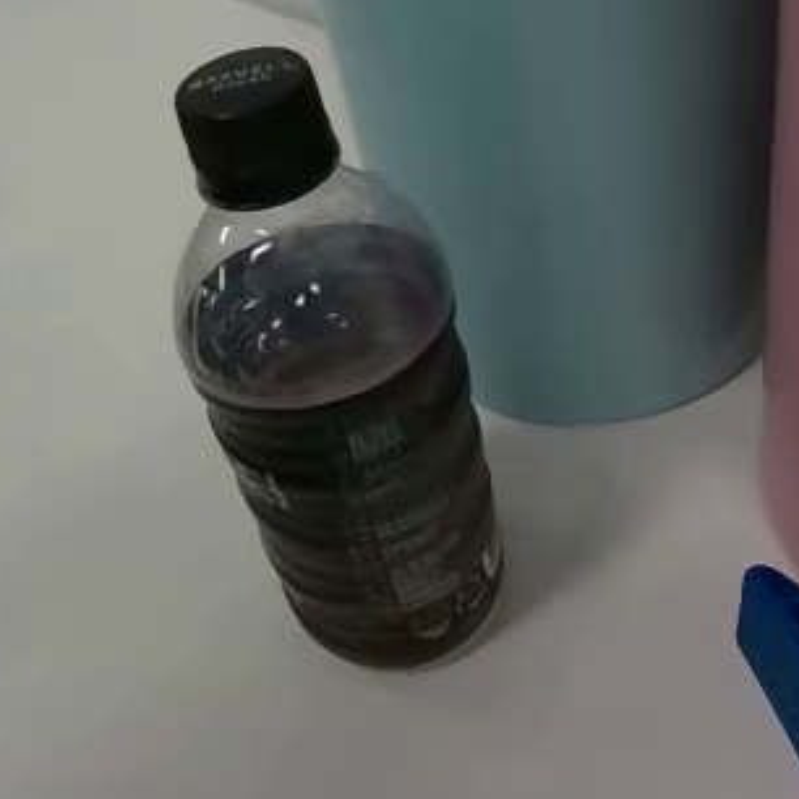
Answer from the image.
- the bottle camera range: 8.9 inches
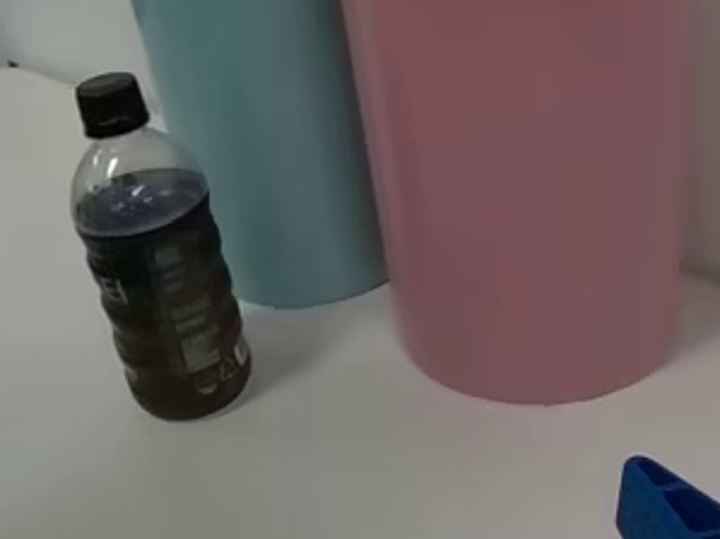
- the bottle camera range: 18.1 inches
